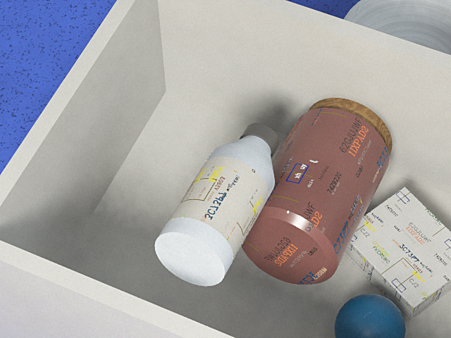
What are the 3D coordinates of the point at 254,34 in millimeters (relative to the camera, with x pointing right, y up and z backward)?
(25, 113, -905)

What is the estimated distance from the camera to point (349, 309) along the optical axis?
85.5cm

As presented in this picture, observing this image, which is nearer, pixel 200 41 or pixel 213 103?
pixel 200 41

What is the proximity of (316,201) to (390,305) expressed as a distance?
0.341ft

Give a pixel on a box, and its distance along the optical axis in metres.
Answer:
(404, 253), 0.905 metres

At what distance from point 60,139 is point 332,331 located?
27.6cm

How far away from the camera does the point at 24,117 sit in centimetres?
102.3

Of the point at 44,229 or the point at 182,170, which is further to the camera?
the point at 182,170

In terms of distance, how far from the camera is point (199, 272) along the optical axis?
78.7 cm

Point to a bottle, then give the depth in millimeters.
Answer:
(220, 208), 779 millimeters

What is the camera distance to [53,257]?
2.984 ft

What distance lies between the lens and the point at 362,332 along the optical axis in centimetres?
84.2

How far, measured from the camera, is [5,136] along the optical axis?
39.82 inches

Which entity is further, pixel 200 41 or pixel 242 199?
pixel 200 41

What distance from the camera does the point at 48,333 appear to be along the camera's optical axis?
2.733ft

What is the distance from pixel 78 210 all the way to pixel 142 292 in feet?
0.292

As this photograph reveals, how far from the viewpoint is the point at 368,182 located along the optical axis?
88.3 centimetres

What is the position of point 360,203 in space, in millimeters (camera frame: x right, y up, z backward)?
(109, -28, -873)

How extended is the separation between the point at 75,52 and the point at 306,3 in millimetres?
238
